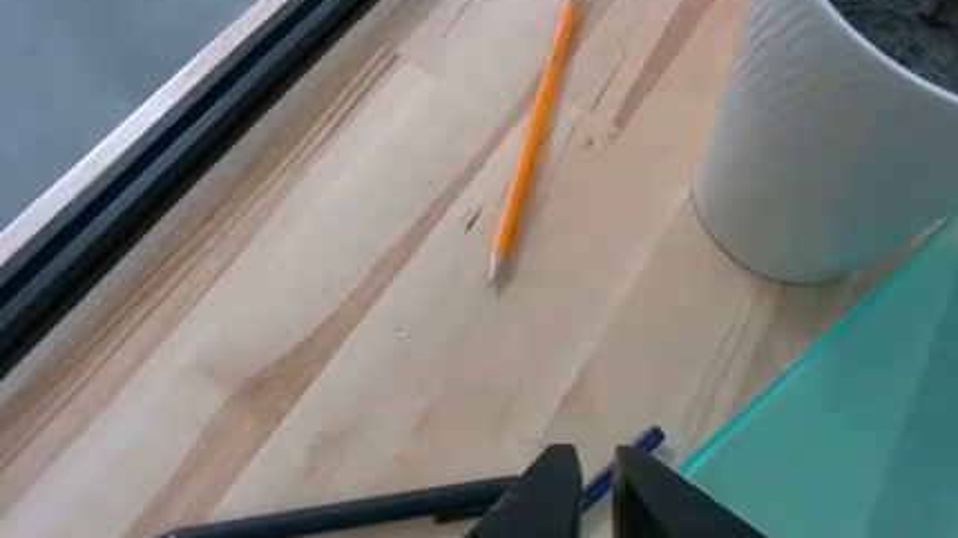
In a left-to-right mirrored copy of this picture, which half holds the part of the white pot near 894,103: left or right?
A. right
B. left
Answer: B
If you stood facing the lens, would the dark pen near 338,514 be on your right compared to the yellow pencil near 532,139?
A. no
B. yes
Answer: B
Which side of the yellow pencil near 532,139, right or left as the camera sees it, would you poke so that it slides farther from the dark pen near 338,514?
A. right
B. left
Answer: B
